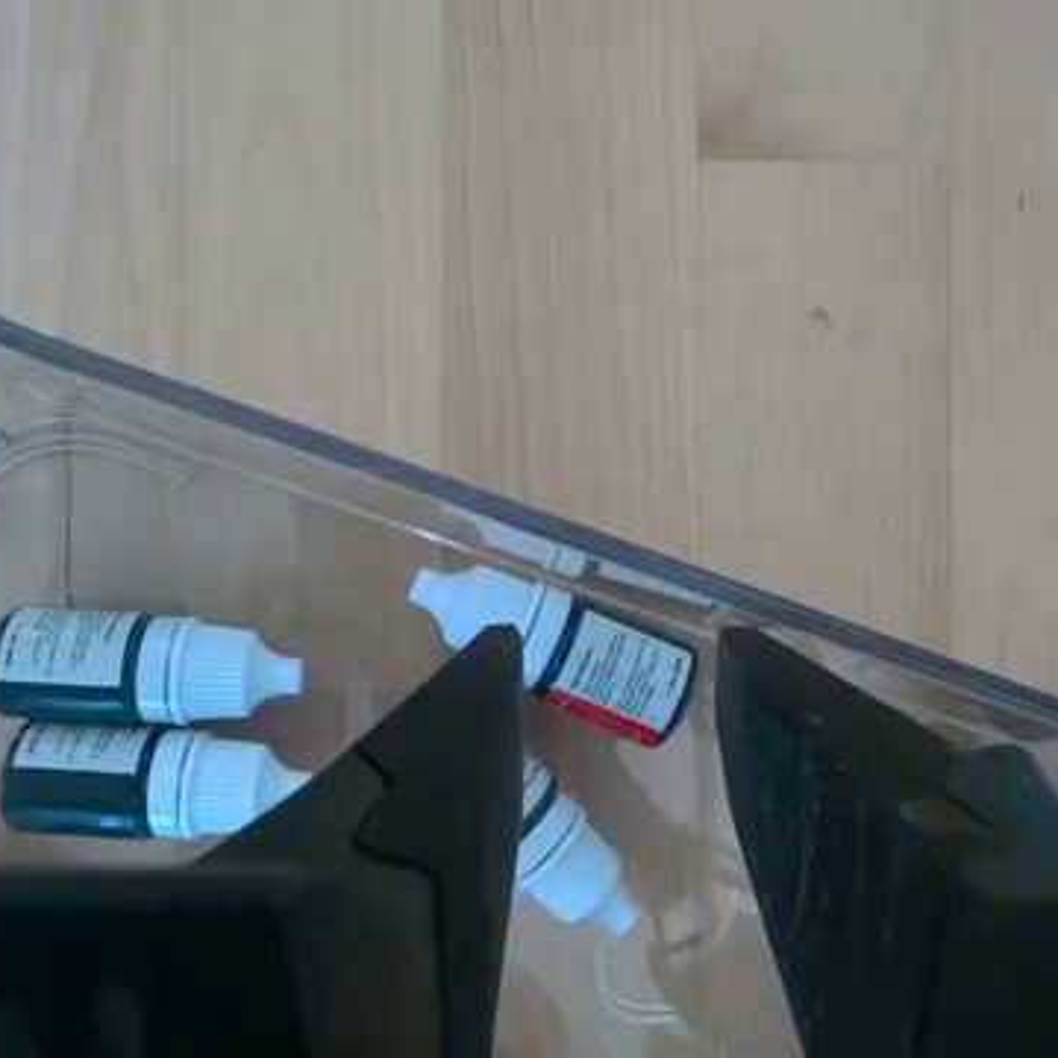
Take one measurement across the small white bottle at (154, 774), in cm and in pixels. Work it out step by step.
Actual span ≈ 1.6 cm
Edges: (152, 835), (156, 729)
Apparent span = √((156 − 152)² + (835 − 729)²) = 106 px
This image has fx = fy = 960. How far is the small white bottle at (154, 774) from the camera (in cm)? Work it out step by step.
Depth = focal length × actual span / apparent span = 960 × 1.6 / 106 = 14.5 cm
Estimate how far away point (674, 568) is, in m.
0.171
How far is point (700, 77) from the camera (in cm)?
17.1
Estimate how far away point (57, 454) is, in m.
0.166
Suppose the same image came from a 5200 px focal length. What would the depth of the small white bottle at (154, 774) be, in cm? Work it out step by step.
Depth = focal length × actual span / apparent span = 5200 × 1.6 / 106 = 78.5 cm
